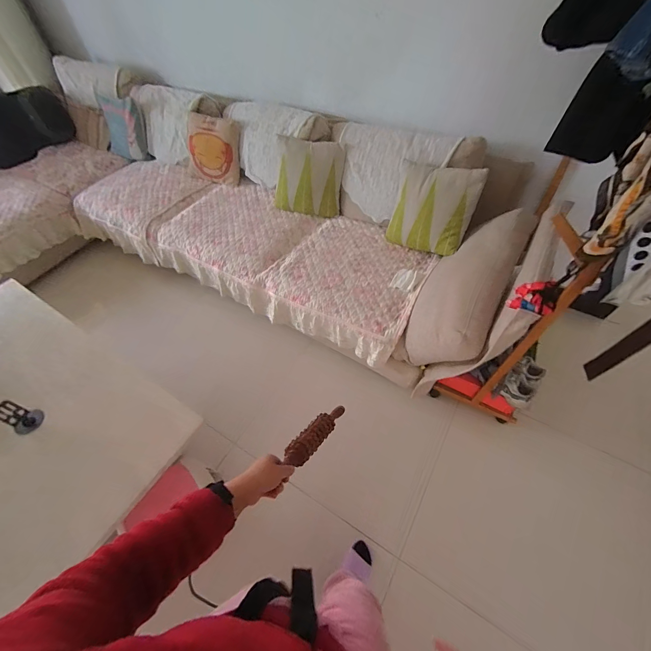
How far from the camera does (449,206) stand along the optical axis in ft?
4.48

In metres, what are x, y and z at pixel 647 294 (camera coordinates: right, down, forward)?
(0.752, -0.073, 0.727)

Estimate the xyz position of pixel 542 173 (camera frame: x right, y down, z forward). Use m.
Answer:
(1.031, -0.722, 1.479)

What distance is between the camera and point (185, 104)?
2.07 metres

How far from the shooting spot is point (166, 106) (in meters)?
2.11

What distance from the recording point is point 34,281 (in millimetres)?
2039

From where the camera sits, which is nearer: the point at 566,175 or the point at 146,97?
the point at 566,175

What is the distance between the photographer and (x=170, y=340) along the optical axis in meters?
1.77

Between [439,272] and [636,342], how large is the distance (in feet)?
2.21

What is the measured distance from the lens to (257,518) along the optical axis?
1138 mm

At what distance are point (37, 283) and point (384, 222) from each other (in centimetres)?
223.9

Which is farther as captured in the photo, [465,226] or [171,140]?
[171,140]

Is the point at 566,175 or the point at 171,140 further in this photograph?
the point at 171,140

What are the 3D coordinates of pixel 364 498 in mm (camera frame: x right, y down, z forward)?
(158, 702, 1260)

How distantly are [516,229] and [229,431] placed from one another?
1603 mm

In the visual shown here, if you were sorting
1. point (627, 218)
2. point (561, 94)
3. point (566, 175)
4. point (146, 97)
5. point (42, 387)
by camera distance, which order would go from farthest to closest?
point (146, 97) → point (566, 175) → point (42, 387) → point (561, 94) → point (627, 218)

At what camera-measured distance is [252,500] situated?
1.675ft

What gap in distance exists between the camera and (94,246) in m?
2.15

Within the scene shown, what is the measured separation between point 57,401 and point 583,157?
218.0 cm

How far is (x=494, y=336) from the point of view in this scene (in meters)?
1.01

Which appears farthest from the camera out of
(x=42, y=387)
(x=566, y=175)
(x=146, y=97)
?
(x=146, y=97)

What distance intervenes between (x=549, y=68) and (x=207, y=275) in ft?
5.55

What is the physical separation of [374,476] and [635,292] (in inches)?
42.43
